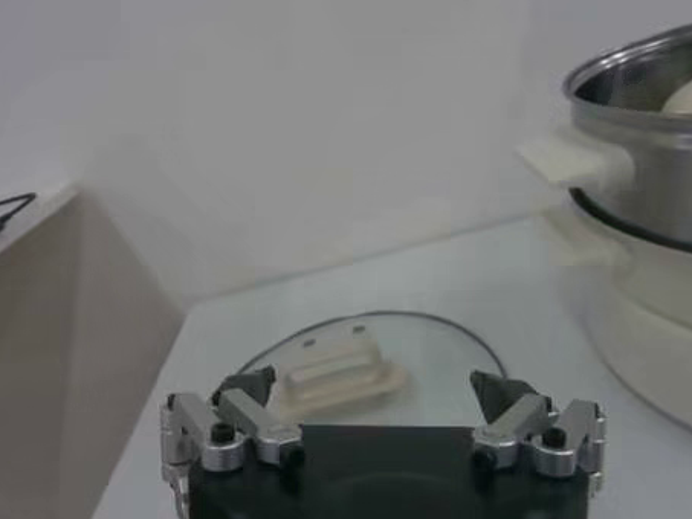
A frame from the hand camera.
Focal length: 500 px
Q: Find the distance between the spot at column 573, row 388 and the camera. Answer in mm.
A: Its depth is about 394 mm.
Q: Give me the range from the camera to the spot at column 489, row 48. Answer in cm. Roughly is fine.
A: About 56 cm.
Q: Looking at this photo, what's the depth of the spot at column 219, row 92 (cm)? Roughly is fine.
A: Approximately 59 cm.
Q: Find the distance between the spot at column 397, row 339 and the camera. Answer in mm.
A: Approximately 507 mm.
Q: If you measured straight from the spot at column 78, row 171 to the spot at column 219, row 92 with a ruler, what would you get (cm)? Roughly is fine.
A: Just about 21 cm.
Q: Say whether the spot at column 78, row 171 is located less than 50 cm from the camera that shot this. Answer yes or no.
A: no
